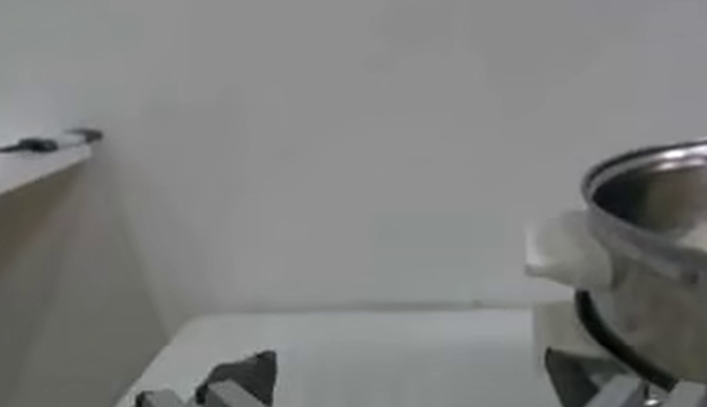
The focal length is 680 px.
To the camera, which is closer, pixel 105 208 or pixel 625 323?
pixel 625 323

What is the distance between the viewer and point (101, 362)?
0.842 m

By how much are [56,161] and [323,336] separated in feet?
1.075

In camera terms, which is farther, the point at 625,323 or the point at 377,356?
the point at 377,356

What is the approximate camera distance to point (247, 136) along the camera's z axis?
0.743 meters

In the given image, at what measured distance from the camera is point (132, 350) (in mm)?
831

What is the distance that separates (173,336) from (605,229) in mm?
605

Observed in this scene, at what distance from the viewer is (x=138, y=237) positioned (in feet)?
2.604

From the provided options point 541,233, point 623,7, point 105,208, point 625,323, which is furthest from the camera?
point 105,208

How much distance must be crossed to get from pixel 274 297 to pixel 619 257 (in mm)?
512

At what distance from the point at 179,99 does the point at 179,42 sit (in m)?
0.061

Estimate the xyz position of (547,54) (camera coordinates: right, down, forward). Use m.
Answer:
(0.195, -0.149, 0.668)

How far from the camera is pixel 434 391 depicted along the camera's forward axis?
595mm

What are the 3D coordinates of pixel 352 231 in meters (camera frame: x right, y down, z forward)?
(0.000, 0.031, 0.751)

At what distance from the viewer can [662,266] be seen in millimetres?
301

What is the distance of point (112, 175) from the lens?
0.779 m

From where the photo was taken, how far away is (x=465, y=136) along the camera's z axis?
704 mm

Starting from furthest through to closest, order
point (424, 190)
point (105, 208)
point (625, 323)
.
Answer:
1. point (105, 208)
2. point (424, 190)
3. point (625, 323)

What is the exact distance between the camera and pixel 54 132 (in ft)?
2.547

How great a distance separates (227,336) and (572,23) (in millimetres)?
481

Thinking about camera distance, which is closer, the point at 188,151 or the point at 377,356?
the point at 377,356

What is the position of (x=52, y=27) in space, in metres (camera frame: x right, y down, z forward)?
(-0.329, -0.192, 0.747)

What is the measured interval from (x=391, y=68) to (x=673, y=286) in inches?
17.67
